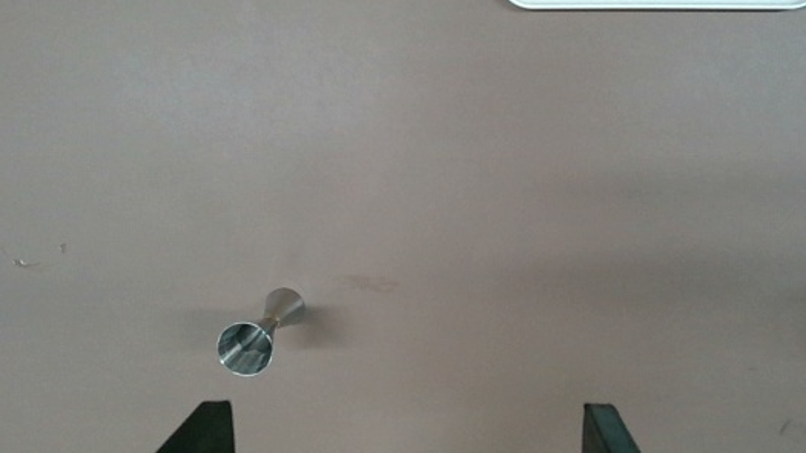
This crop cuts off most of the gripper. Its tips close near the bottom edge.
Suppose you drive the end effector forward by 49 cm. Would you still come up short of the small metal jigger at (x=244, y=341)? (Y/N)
N
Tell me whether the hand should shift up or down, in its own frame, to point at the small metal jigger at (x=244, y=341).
Move down.
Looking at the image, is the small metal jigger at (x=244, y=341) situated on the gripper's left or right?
Left for the small metal jigger at (x=244, y=341).
